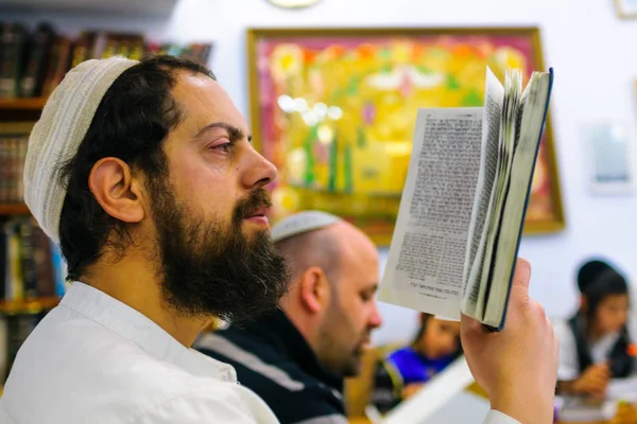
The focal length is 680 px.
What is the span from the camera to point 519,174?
0.74 m

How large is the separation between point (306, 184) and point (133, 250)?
2.26 meters

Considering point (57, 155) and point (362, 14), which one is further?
point (362, 14)

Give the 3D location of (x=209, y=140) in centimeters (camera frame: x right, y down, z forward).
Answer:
(-16, -11, 100)

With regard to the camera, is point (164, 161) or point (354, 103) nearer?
point (164, 161)

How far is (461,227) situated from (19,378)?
0.59m

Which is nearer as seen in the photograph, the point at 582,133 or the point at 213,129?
the point at 213,129

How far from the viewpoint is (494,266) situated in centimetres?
75

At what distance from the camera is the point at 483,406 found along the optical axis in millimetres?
1452

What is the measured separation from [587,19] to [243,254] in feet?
10.9

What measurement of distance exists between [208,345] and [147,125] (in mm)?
801

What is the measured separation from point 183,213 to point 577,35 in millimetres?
3278

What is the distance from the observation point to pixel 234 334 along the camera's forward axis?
1.65m

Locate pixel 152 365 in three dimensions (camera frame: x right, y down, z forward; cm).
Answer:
(-19, 17, 76)

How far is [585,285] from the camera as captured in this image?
10.1 ft

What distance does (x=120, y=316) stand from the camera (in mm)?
866

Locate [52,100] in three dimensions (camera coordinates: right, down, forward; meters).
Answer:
(-0.41, -0.17, 1.04)

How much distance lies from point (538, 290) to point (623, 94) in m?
1.20

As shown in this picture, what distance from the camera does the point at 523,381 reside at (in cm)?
85

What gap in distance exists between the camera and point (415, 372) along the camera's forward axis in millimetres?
2832

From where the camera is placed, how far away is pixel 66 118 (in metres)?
1.01
